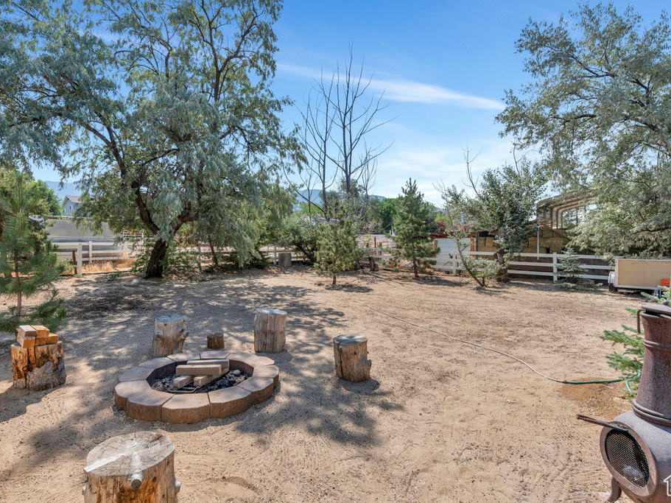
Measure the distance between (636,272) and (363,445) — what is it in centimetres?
1007

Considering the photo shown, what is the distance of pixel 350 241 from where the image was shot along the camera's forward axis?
10492 mm

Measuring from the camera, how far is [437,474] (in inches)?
92.7

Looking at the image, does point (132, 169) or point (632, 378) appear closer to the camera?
point (632, 378)

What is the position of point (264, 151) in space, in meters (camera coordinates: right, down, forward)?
(-2.17, -3.02, 10.79)

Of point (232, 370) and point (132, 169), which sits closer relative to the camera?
point (232, 370)

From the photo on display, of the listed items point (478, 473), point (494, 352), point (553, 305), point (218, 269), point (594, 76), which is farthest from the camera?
point (218, 269)

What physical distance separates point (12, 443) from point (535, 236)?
14106mm

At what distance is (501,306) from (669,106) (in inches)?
259

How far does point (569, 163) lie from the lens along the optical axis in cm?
1139

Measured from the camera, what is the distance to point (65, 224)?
25445 mm

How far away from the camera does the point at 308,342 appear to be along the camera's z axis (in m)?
5.17

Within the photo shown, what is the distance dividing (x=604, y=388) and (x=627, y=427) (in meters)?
1.96

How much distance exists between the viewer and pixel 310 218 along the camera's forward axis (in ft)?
53.7

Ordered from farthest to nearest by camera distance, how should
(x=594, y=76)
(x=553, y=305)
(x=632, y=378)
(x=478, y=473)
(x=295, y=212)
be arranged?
(x=295, y=212)
(x=594, y=76)
(x=553, y=305)
(x=632, y=378)
(x=478, y=473)

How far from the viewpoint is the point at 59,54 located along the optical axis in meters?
7.24

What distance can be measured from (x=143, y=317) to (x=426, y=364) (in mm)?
5148

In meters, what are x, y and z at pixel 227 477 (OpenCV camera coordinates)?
(-0.68, 1.41, 2.22)

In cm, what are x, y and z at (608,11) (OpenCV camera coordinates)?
(760, -672, 1047)

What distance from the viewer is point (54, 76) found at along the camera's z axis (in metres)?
7.10

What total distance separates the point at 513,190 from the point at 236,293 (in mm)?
9347

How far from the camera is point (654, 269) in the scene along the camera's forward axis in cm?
927

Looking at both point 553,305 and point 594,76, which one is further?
point 594,76
